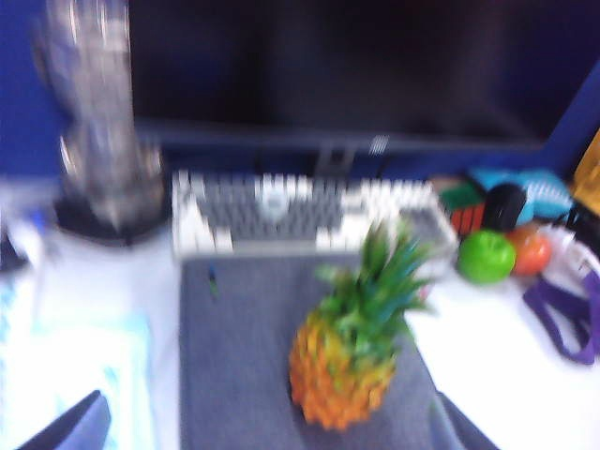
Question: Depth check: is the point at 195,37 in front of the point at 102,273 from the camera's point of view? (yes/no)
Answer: Yes.

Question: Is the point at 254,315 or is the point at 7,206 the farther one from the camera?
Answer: The point at 7,206.

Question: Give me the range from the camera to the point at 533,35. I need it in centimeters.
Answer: 53.4 cm.

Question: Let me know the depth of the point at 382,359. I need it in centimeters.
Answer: 36.4 cm.

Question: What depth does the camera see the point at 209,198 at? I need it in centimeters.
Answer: 61.3 cm.

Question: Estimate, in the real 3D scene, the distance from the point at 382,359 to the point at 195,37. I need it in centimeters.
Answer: 34.6 cm.

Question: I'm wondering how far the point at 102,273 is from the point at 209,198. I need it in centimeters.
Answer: 17.1 cm.

